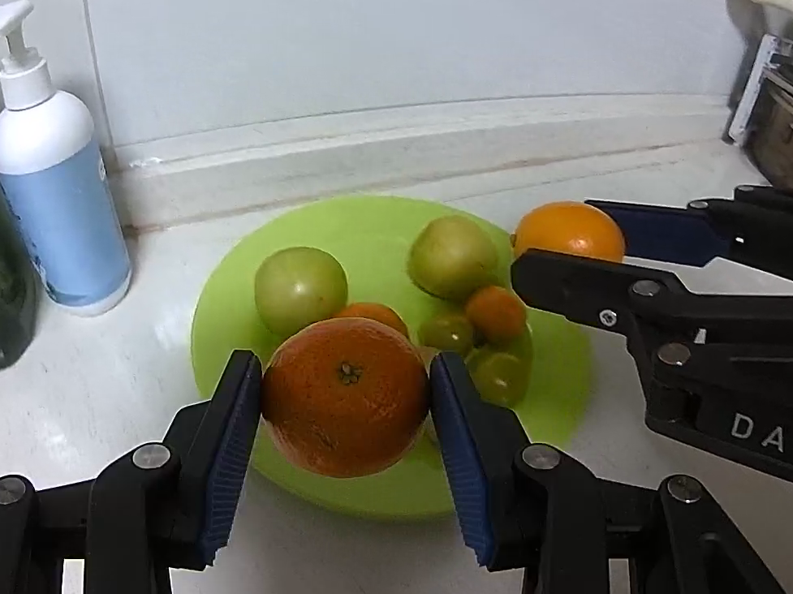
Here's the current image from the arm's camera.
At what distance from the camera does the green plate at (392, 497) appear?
19.4 centimetres
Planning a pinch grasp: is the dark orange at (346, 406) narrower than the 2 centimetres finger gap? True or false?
false
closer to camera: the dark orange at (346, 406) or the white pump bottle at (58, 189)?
the dark orange
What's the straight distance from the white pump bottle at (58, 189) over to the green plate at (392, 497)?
21.5 centimetres
